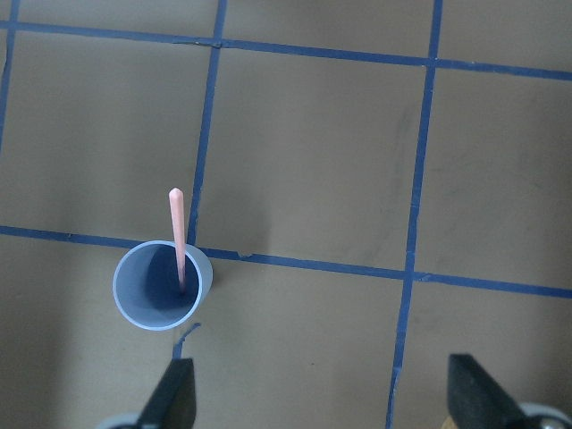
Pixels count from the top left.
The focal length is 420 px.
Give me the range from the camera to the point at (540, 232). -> 45.0 centimeters
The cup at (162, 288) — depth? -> 44.6 centimeters
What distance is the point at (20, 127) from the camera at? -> 47.8 centimeters
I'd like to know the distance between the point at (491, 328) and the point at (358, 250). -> 16.5 centimeters
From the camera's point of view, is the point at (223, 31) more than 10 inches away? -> Yep
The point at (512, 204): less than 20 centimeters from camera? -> Nope
